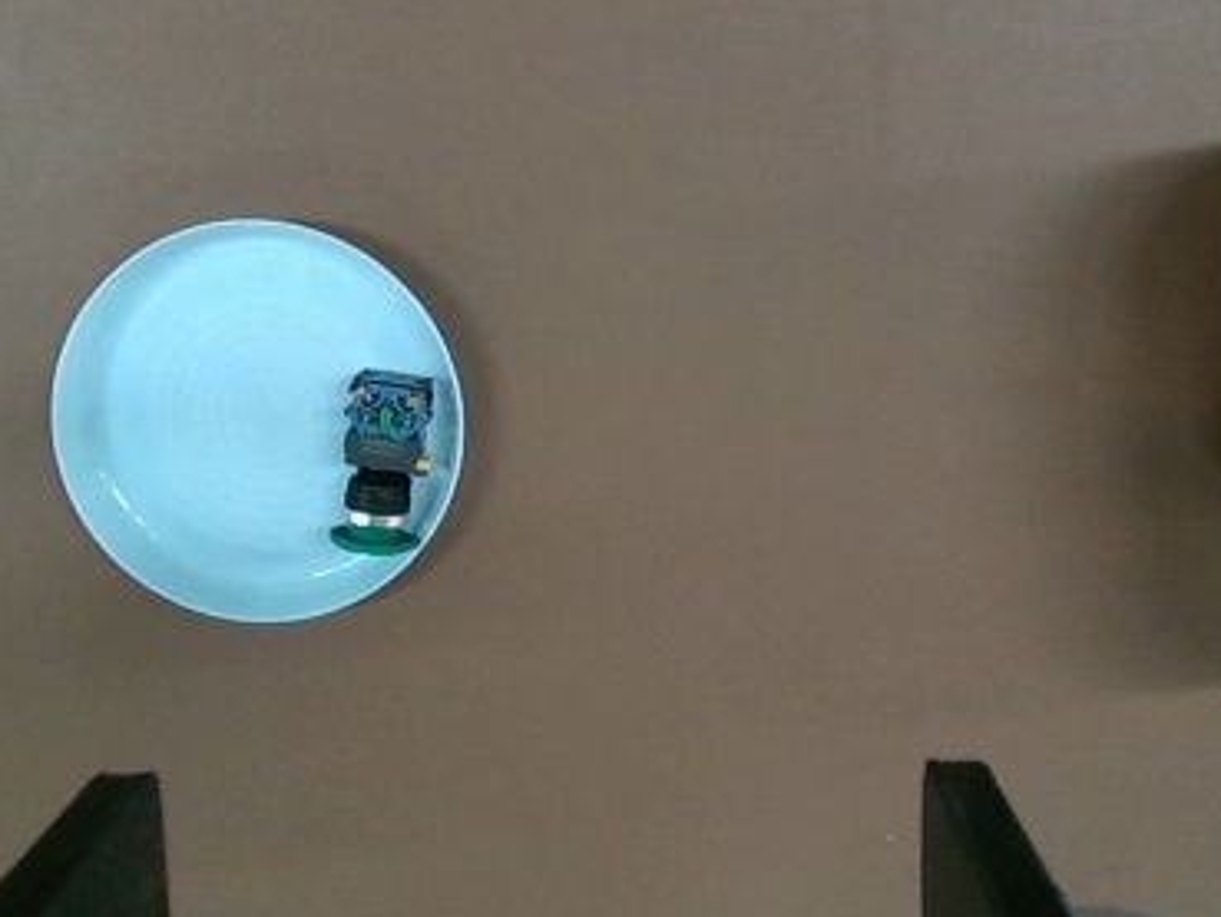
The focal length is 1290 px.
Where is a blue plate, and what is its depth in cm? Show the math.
Pixel: (190, 455)
Endpoints: (51, 422), (464, 422)
Size in the image = 464 - 51 = 413 px
Real size ≈ 18.5 cm
Distance = focal length * real size / size in the image = 1290 * 18.5 / 413 = 57.8 cm
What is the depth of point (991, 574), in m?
0.604
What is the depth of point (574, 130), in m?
0.576
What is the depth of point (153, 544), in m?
0.594
